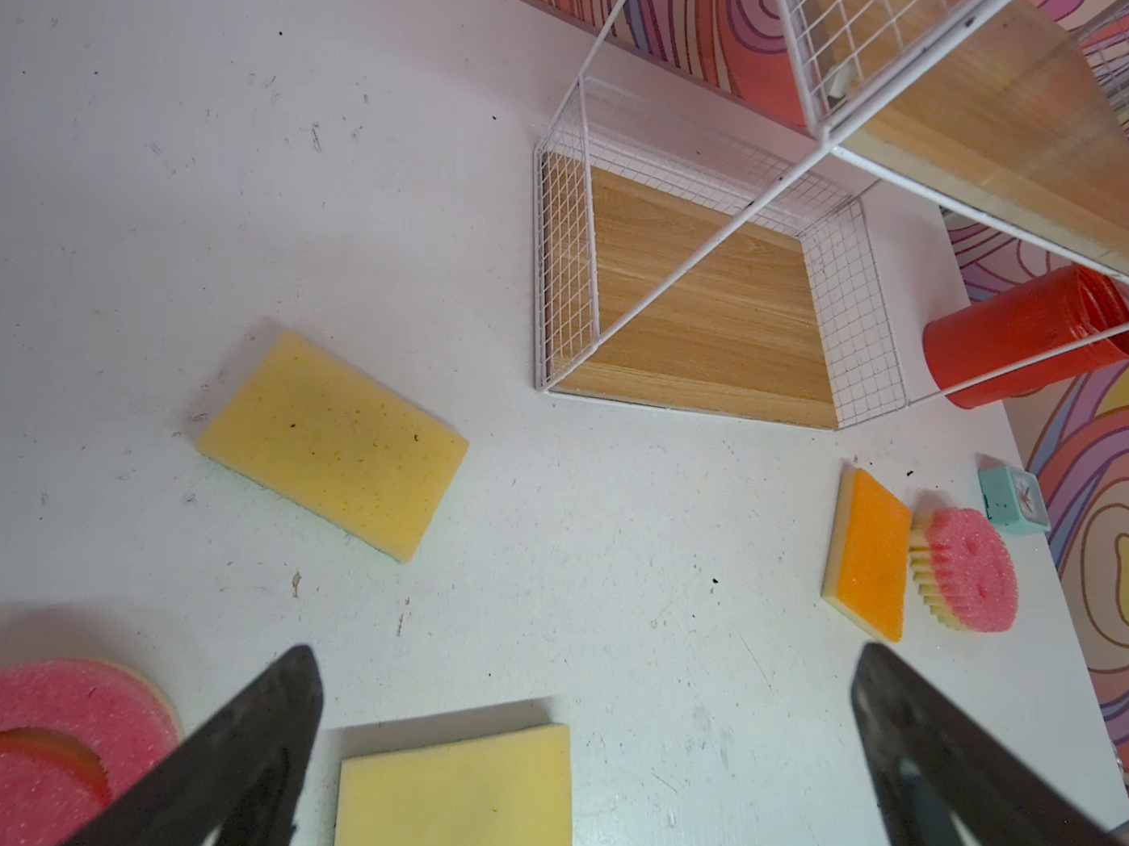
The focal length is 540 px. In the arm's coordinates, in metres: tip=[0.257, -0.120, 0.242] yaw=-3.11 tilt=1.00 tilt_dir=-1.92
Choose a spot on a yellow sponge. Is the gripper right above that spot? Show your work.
Yellow sponge: at (867, 555)
Where the gripper would land: (361, 651)
Offset right in the image ≈ 0.383 m
Offset up in the image ≈ 0.062 m
Image right, in the arm's axes = (cos(yaw), sin(yaw)) = (cos(-3.11), sin(-3.11)) = (-1.000, -0.032)
Image up, in the arm's axes = (-sin(yaw), cos(yaw)) = (0.032, -1.000)
Move = offset right × image right + offset up × image up = 0.383 × (-1.000, -0.032) + 0.062 × (0.032, -1.000) = (-0.381, -0.074) m
New position = tip + move = (0.257, -0.120) + (-0.381, -0.074) = (-0.124, -0.194) m
Length of the move = √((-0.381)² + (-0.074)²) = 0.388 m
Lined up (within 0.02 m)? 0.388 ≥ 0.02, so no
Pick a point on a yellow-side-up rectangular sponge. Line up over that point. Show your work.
Yellow-side-up rectangular sponge: at (313, 431)
Where the gripper would land: (361, 651)
Offset right in the image ≈ -0.042 m
Offset up in the image ≈ 0.096 m
Image right, in the arm's axes = (cos(yaw), sin(yaw)) = (cos(-3.11), sin(-3.11)) = (-1.000, -0.032)
Image up, in the arm's axes = (-sin(yaw), cos(yaw)) = (0.032, -1.000)
Move = offset right × image right + offset up × image up = -0.042 × (-1.000, -0.032) + 0.096 × (0.032, -1.000) = (0.045, -0.095) m
New position = tip + move = (0.257, -0.120) + (0.045, -0.095) = (0.302, -0.215) m
Length of the move = √(0.045² + (-0.095)²) = 0.105 m
Lined up to begin with (within 0.02 m)? 0.105 ≥ 0.02, so no
